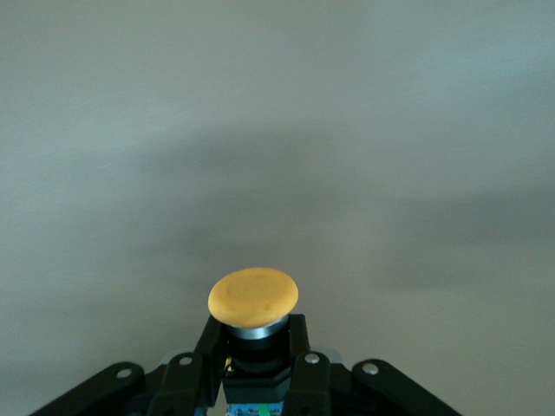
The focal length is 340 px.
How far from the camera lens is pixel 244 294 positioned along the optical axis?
0.144m

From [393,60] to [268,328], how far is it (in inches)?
8.59

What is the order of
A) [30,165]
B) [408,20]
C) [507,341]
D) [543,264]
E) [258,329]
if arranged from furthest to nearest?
[30,165], [507,341], [543,264], [408,20], [258,329]

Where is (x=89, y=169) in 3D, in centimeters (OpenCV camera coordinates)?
(-18.3, -3.9, 32.2)

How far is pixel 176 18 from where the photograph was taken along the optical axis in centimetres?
27.1

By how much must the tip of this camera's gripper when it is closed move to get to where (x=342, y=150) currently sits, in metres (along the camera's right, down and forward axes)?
(0.062, -0.108, 0.112)

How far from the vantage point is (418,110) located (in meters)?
0.258

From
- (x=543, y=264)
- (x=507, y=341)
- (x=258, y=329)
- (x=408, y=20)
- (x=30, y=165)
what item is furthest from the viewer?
(x=30, y=165)

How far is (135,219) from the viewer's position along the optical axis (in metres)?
0.328

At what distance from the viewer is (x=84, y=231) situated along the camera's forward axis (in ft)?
1.120

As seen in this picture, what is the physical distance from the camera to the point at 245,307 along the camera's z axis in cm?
13.7

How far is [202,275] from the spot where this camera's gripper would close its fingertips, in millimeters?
179

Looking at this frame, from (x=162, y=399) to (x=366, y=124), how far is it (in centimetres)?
23.6

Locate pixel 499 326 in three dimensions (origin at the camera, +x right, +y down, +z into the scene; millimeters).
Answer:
(193, 103, 292)

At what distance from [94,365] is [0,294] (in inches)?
5.32

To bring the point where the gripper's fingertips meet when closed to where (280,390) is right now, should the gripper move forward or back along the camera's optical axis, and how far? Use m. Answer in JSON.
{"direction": "back", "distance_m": 0.023}

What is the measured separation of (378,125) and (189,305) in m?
0.250

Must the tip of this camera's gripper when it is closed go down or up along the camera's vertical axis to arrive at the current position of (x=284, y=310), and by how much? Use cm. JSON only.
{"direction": "up", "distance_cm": 1.8}

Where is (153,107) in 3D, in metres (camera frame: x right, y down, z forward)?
(-0.112, -0.090, 0.295)

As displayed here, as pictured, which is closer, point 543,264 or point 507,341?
point 543,264

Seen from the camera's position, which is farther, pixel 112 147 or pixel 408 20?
pixel 112 147

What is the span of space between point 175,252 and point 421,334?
245 mm

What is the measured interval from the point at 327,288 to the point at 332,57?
198 millimetres

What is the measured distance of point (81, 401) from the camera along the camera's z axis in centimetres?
9.4

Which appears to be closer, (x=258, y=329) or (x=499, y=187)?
(x=258, y=329)

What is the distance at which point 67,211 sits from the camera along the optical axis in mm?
339

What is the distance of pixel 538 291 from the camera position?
27.8cm
